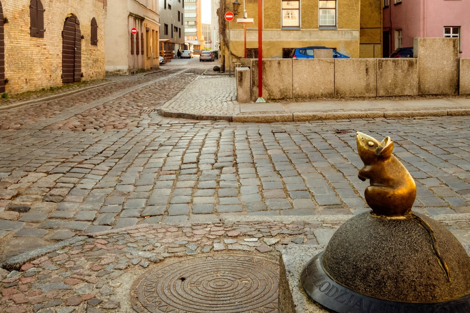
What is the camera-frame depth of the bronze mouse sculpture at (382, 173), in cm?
174.1
